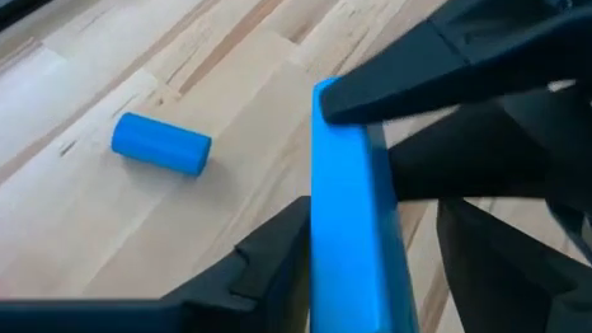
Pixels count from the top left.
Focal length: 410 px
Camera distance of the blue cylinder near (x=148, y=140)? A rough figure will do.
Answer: 29 cm
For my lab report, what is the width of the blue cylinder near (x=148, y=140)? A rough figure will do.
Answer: 3 cm
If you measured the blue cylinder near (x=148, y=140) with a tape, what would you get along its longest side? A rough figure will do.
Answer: 6 cm
